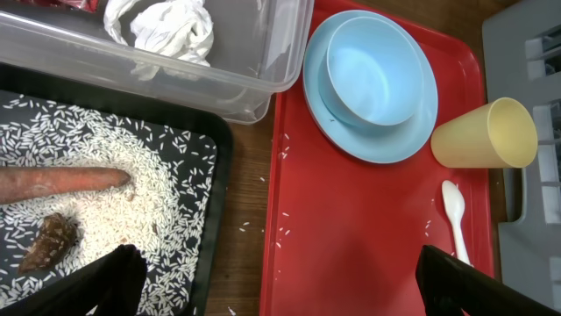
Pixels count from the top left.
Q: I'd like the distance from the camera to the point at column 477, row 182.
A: about 37.7 centimetres
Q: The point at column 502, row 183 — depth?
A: about 40.3 centimetres
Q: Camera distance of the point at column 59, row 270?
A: about 22.3 centimetres
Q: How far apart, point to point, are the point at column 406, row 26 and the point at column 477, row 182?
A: about 22.7 centimetres
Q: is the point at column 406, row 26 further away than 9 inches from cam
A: yes
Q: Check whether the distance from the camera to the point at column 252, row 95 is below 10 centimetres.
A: no
